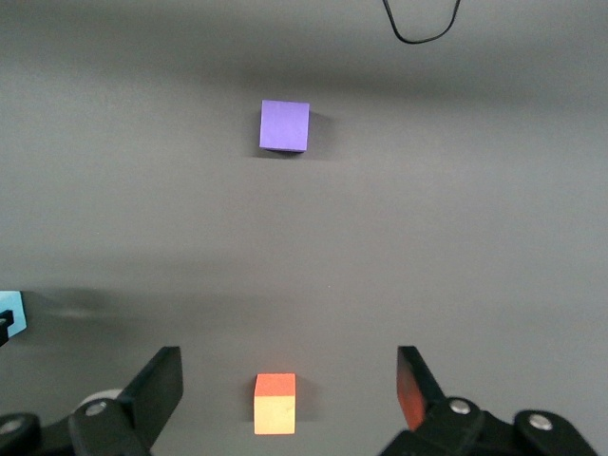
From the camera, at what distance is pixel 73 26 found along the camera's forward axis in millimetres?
501

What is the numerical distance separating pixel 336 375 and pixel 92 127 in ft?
1.74

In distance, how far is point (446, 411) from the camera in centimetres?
10.3

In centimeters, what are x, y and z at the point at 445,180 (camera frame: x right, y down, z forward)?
(21.2, -7.6, 56.1)

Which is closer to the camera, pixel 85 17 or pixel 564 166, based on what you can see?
pixel 85 17

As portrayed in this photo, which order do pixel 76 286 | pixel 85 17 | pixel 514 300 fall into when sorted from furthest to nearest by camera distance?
pixel 514 300 → pixel 76 286 → pixel 85 17

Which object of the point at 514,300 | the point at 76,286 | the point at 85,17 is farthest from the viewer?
the point at 514,300

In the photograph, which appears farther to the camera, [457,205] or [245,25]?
[457,205]

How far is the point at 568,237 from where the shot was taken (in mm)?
585

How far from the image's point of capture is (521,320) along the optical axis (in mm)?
603

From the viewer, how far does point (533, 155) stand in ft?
1.84

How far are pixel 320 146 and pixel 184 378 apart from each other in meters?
0.42

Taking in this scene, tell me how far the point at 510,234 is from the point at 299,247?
335mm

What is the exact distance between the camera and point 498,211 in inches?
22.54

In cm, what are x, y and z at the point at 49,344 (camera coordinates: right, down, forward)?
(-40.2, 18.0, 57.0)

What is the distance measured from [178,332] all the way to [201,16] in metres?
0.47

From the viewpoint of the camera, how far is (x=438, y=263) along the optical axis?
581mm

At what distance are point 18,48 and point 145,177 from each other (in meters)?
0.24

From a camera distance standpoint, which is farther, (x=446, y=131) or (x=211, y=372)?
(x=211, y=372)

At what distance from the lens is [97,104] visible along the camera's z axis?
0.52 meters

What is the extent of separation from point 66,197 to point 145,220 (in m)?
0.12

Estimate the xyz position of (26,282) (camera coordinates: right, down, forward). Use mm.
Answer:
(-426, 81, 553)

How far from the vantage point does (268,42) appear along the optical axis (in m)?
0.52
